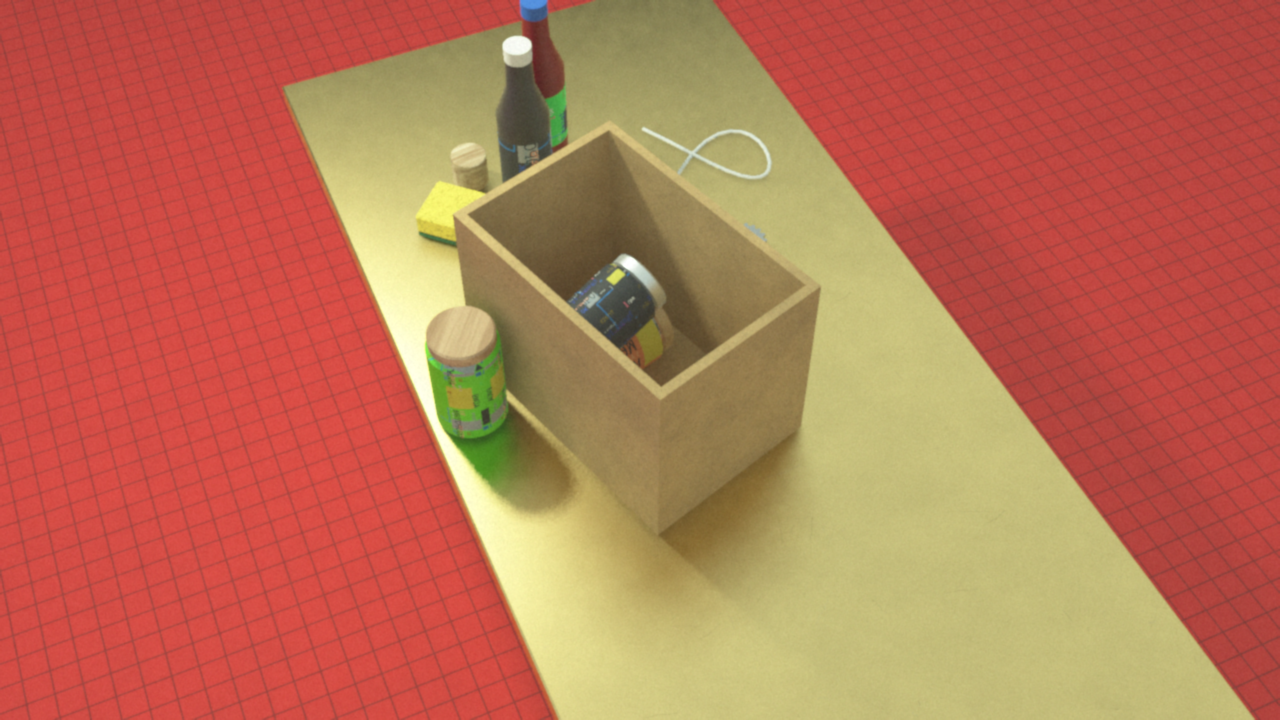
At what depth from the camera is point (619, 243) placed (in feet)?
5.290

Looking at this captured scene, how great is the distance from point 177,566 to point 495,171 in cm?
85.3

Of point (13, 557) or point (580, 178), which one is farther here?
point (13, 557)

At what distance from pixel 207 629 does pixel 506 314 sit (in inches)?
37.12

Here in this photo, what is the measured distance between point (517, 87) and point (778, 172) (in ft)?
1.171

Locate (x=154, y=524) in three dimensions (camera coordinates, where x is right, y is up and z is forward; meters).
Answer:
(-0.737, -0.250, 2.242)

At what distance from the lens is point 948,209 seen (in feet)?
8.723

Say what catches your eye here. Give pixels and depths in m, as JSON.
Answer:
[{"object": "cylinder", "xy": [470, 166], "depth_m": 1.719}]

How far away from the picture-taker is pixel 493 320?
1.489 meters

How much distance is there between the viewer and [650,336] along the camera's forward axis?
1529 millimetres

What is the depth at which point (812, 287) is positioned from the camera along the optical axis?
136.4 centimetres

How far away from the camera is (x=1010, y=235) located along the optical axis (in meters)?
2.619

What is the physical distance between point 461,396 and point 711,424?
25.8 centimetres

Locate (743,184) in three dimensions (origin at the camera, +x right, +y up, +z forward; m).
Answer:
(0.123, 0.209, 1.759)

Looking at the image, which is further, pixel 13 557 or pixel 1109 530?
pixel 13 557

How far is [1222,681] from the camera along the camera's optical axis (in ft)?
4.447

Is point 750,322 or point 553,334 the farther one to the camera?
point 750,322

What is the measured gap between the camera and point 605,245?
1.622 m
